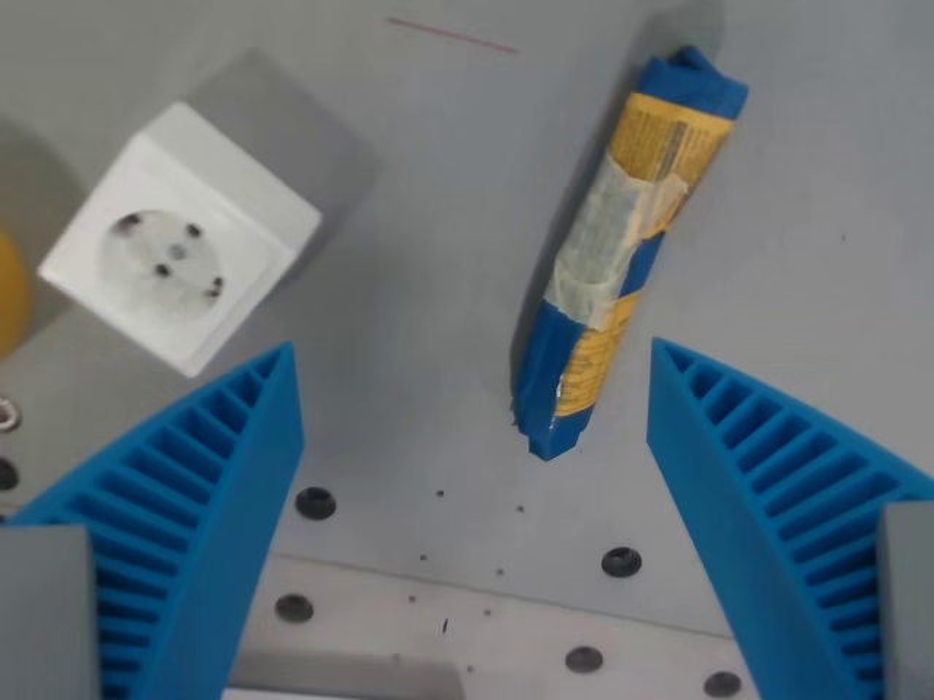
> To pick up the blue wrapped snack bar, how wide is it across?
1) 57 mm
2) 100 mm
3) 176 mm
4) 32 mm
4
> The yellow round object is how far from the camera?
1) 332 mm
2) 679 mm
1
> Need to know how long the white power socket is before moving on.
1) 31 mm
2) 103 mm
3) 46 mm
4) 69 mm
2
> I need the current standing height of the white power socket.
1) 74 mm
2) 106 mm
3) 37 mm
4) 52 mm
4
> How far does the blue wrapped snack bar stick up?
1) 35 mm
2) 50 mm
1
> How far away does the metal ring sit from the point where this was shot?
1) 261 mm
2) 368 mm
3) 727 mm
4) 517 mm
2
